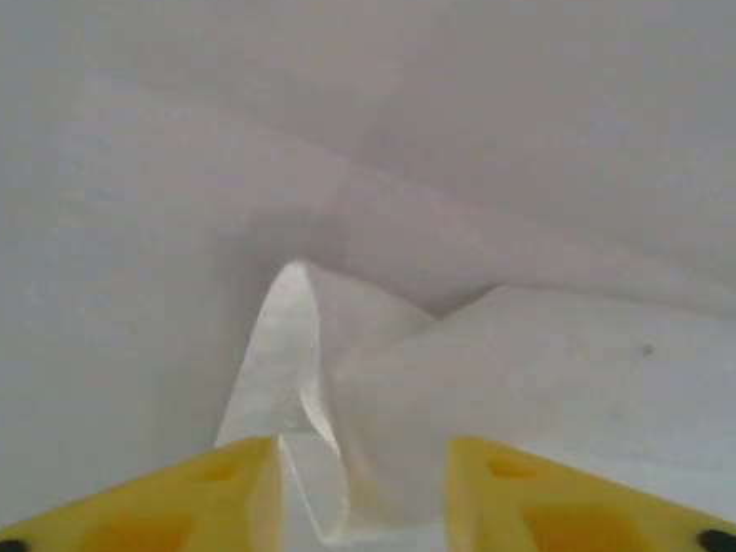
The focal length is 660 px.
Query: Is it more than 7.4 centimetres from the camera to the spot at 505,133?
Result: yes
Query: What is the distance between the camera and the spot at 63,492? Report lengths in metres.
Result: 0.136 metres
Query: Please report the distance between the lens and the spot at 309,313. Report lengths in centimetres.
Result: 14.0 centimetres
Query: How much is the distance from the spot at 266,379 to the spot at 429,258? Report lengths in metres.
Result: 0.044 metres
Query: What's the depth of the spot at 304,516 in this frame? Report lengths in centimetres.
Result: 14.2 centimetres
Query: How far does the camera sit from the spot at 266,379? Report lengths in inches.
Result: 5.5 inches
